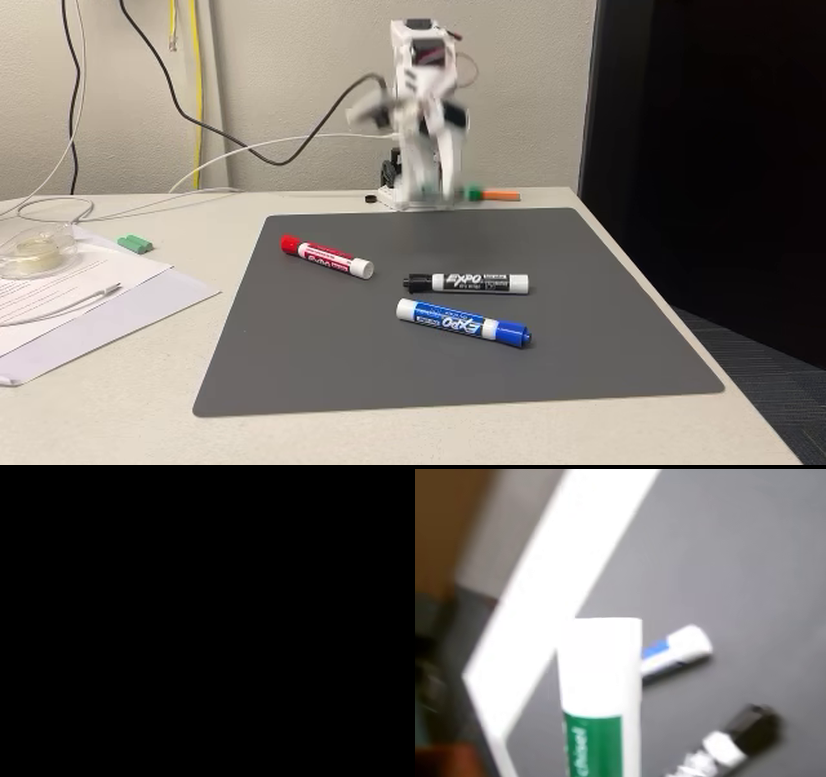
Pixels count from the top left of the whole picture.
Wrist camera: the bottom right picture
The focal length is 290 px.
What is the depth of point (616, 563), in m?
0.224
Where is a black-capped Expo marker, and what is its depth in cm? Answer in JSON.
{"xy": [724, 753], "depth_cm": 15.0}
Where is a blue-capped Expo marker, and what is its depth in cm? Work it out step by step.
Position in the image: (675, 649)
Edges: (666, 637), (679, 667)
Size in pixels = sqrt((679 - 666)^2 + (667 - 637)^2) = 33 px
Real size: about 2.1 cm
Distance from the camera = focal length * real size / size in pixels = 290 * 2.1 / 33 = 18.5 cm
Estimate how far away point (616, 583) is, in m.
0.223
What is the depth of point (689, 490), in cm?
19.0
